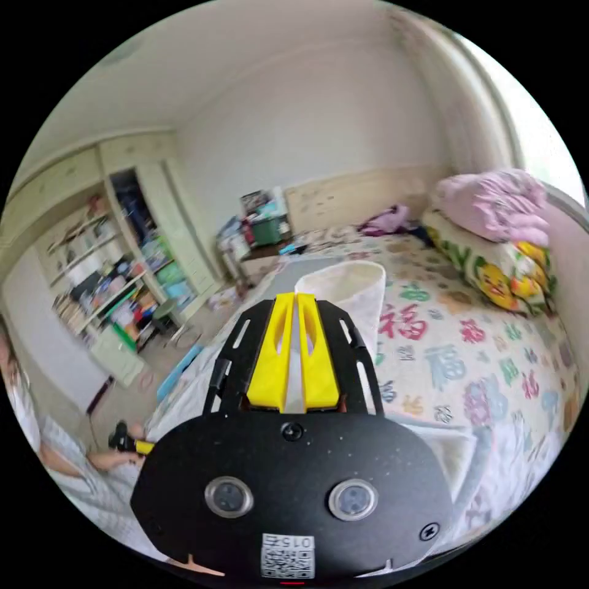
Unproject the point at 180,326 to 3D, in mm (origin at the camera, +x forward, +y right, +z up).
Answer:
(2204, -1709, -424)

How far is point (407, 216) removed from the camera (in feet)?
4.69

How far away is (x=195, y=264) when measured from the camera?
8.185 ft

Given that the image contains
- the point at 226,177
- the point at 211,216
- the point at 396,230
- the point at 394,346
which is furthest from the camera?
the point at 211,216

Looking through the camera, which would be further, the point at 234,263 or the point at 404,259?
the point at 234,263

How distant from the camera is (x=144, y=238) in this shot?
1808 millimetres

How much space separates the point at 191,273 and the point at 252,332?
2886 millimetres

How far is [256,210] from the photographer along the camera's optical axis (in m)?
2.23

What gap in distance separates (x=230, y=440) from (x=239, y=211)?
9.426 ft

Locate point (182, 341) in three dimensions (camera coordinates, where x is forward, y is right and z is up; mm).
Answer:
(2220, -1695, -650)

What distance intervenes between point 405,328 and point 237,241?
2.20 meters

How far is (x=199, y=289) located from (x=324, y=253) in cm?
209.8

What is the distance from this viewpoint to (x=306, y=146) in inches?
62.37

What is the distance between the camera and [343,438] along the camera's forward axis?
4.1cm

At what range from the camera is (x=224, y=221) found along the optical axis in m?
2.59

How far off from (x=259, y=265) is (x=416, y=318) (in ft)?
6.14

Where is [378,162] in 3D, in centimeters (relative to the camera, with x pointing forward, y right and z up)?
(145.3, 93.7, 151.4)

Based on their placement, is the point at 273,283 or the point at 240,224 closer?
the point at 273,283

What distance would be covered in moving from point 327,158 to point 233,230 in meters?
1.54

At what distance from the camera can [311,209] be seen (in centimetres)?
202.0

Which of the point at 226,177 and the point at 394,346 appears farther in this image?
the point at 226,177

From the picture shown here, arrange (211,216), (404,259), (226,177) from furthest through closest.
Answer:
(211,216) → (226,177) → (404,259)

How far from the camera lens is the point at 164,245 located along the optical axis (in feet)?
6.78
